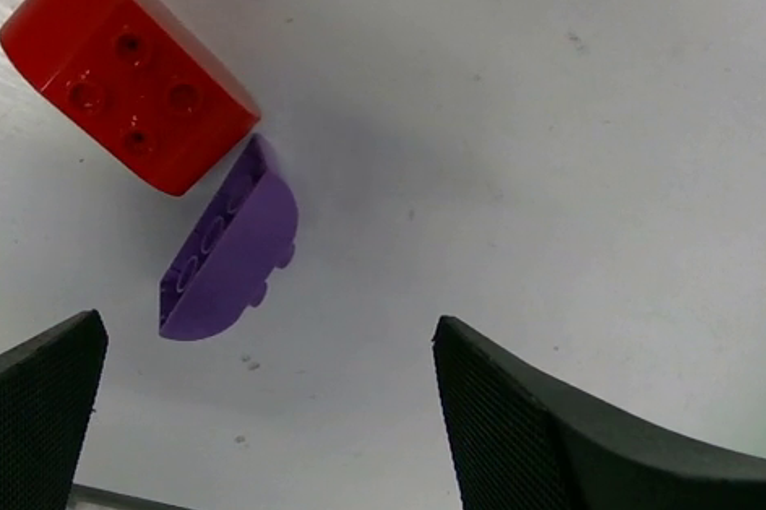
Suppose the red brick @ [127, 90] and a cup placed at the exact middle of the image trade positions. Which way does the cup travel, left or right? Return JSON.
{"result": "left"}
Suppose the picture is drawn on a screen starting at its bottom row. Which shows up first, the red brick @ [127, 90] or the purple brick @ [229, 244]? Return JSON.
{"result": "the purple brick"}
